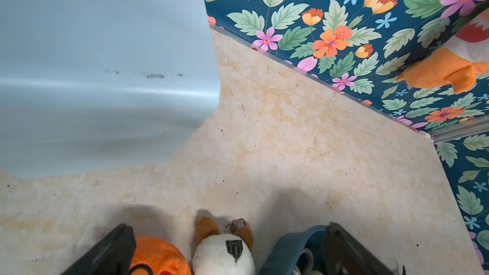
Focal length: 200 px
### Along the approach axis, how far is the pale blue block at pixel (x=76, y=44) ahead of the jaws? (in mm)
Approx. 38 mm

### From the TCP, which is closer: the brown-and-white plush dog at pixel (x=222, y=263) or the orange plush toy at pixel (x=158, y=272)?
The orange plush toy

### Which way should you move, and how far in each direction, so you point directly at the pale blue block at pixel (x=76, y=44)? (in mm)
Left 73 mm, up 74 mm

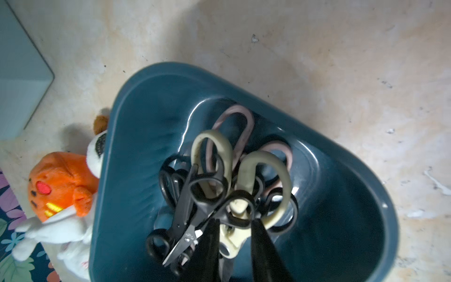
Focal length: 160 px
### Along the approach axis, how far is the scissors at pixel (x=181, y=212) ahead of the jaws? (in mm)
Approx. 33 mm

